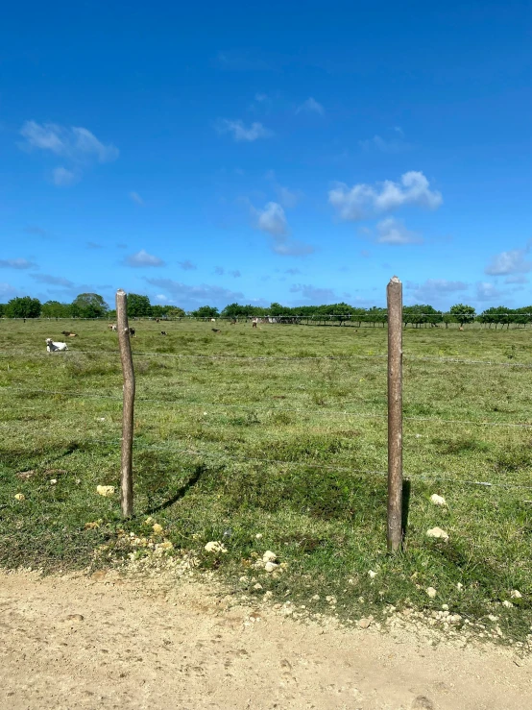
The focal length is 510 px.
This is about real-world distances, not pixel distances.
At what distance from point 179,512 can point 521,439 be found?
7.19 m

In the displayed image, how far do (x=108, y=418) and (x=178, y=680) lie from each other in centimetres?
863

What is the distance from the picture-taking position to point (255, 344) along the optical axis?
116 feet

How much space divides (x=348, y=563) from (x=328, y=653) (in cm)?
120

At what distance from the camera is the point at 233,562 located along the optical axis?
5.12 m

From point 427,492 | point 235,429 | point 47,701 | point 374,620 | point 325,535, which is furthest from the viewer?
point 235,429

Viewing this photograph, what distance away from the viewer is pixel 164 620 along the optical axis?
4.29 metres

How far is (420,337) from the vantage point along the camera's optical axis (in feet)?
149

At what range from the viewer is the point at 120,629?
4.17 meters

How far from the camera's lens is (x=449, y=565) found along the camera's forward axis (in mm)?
5004

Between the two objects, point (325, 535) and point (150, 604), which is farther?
point (325, 535)

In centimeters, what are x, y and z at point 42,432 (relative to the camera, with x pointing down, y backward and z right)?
(156, -1016, -447)

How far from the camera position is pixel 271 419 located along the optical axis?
11781mm

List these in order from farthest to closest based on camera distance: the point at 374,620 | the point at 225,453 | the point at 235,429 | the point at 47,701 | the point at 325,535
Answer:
the point at 235,429
the point at 225,453
the point at 325,535
the point at 374,620
the point at 47,701

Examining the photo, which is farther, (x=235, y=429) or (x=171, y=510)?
(x=235, y=429)

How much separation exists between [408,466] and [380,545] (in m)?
3.17

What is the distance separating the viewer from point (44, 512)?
6199 millimetres

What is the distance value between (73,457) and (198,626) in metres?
5.04

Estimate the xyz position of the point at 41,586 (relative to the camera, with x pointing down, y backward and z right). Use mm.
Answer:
(2156, -4730, -2089)

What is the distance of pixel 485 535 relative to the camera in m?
5.72

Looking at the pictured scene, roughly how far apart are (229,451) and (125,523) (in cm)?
332

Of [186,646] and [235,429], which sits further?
[235,429]

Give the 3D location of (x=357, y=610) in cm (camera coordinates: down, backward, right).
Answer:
(220, -438, 79)
